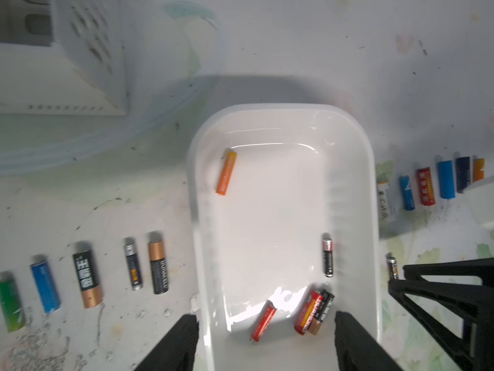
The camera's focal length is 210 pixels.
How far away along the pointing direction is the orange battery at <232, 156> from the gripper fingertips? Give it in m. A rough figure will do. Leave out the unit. 0.15
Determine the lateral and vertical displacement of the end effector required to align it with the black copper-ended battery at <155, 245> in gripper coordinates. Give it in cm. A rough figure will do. 11 left, 4 down
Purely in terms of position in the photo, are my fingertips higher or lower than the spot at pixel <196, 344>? higher
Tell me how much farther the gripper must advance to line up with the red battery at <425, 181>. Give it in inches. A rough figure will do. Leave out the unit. 8
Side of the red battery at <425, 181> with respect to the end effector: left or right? right
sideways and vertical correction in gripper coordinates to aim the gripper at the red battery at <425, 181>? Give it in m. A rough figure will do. 0.22 right, 0.02 down
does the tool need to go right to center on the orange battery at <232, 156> no
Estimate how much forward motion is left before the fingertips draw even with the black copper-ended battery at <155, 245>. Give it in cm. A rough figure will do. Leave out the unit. 10
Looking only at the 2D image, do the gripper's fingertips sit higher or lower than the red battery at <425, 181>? lower
